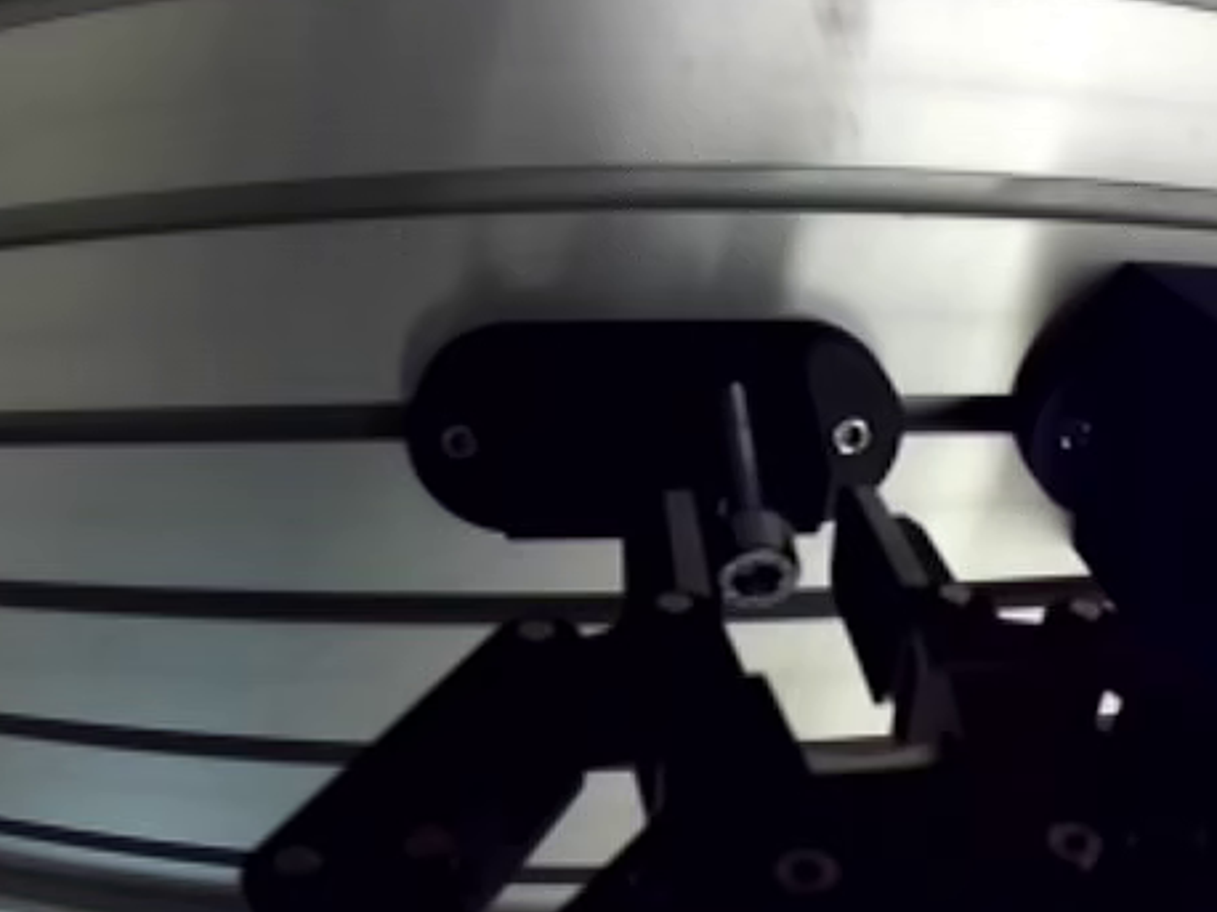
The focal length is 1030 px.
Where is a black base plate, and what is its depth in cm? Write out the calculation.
Position in the image: (564, 413)
Edge pixels: (407, 429), (902, 429)
Size in the image = 902 - 407 = 495 px
True size ≈ 10.4 cm
Distance = focal length × true size / size in the image = 1030 × 10.4 / 495 = 21.6 cm
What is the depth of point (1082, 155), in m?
0.19
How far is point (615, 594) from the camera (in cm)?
24.5
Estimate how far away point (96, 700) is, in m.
0.26
